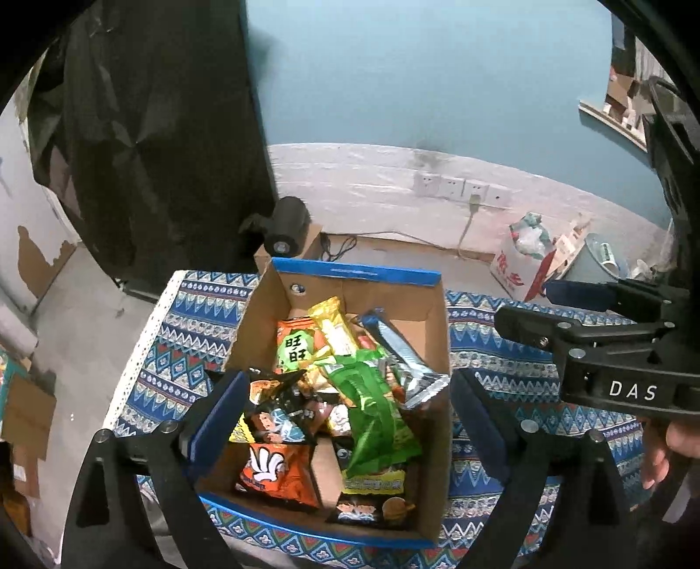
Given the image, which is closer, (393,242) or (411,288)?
(411,288)

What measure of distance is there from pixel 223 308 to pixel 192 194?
0.32m

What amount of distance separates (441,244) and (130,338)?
1335 millimetres

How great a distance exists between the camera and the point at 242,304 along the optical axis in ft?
1.44

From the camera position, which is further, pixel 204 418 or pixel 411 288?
pixel 411 288

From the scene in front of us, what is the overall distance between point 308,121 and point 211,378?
2.613 ft

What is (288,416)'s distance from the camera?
21.6 cm

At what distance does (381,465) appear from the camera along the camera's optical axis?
217 mm

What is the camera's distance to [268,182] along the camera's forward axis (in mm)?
859

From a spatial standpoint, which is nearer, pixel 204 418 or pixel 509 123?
pixel 204 418

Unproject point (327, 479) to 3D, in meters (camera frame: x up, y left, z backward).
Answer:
(-0.222, 0.024, -0.269)

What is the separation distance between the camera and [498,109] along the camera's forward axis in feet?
1.81

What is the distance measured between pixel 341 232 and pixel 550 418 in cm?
94.4

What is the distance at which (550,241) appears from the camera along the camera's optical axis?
71.6 centimetres

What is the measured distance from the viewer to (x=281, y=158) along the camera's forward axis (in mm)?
835

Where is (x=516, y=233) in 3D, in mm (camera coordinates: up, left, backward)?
(196, -540, -725)

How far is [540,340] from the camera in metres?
0.10

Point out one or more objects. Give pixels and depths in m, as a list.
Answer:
- patterned blue cloth (184,342): 0.403 m
- dark hanging cloth (153,131): 0.357 m
- green packet (376,407): 0.224 m
- silver packet (403,359): 0.263 m
- orange packet (276,468): 0.214 m
- cardboard box (355,274): 0.342 m
